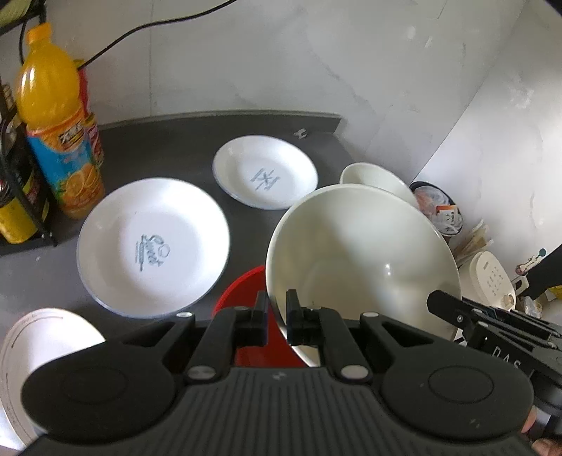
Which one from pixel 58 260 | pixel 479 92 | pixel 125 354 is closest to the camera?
pixel 125 354

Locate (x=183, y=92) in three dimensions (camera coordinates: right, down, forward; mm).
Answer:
(-172, -258, 405)

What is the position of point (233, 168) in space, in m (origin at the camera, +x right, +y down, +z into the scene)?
(-0.076, -0.114, 0.440)

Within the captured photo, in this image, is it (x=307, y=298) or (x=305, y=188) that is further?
(x=305, y=188)

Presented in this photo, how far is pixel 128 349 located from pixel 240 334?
0.154ft

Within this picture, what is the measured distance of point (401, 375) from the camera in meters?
0.054

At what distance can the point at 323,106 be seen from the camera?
547 millimetres

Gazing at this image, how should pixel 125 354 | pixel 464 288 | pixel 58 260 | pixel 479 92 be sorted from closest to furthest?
1. pixel 125 354
2. pixel 58 260
3. pixel 464 288
4. pixel 479 92

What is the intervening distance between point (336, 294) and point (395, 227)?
0.076 m

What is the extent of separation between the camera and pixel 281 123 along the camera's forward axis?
534 mm

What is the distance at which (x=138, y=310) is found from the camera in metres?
0.261

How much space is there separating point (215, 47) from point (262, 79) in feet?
0.393

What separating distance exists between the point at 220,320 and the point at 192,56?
0.440 m

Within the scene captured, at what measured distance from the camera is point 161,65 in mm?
341

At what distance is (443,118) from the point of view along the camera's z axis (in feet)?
2.338

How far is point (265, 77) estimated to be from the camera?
439 millimetres

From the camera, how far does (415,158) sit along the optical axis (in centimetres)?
87.9

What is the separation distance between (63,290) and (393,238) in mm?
403

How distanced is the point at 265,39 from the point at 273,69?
0.228 feet

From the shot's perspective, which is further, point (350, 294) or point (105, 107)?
point (105, 107)

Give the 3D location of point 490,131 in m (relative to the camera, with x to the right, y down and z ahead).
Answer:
(0.743, -0.357, 0.633)

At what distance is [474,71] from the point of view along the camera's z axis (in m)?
0.535

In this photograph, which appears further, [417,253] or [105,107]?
[105,107]
